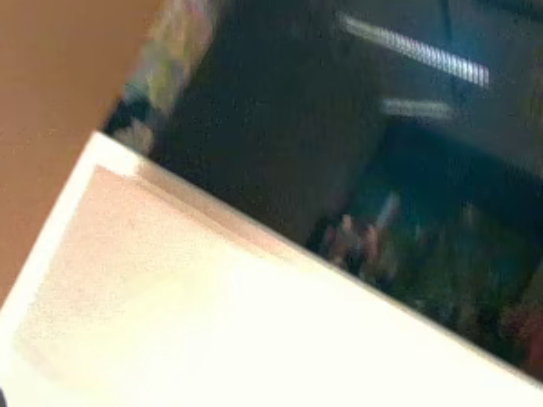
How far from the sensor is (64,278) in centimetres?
73.6

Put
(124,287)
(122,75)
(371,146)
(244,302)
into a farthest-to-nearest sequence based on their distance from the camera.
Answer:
(371,146)
(122,75)
(124,287)
(244,302)

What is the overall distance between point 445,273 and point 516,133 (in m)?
0.28

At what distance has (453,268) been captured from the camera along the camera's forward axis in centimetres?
102.0

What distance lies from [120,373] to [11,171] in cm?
25.7

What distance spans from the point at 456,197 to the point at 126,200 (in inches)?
23.69

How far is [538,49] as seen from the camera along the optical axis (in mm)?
1053

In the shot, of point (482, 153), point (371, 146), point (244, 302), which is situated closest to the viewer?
point (244, 302)

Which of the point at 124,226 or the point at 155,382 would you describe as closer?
the point at 155,382

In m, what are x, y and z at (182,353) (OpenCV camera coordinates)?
(-0.098, 0.165, 0.660)

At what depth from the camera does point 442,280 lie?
3.349 ft

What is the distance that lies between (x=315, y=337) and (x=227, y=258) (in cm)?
13.1

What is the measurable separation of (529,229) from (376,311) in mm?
522

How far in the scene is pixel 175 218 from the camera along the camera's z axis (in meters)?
0.70

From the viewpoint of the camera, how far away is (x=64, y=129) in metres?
0.71

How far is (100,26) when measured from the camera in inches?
26.92

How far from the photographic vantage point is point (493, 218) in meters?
1.02

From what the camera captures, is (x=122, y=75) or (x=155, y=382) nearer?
(x=155, y=382)

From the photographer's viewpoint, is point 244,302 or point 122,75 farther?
point 122,75

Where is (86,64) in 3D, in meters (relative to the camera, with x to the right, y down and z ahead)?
(-0.214, -0.162, 0.693)

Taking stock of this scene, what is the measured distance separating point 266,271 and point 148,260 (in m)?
0.15

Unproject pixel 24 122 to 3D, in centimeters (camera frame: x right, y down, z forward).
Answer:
(-26.7, -8.8, 65.1)

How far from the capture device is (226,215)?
0.68 metres
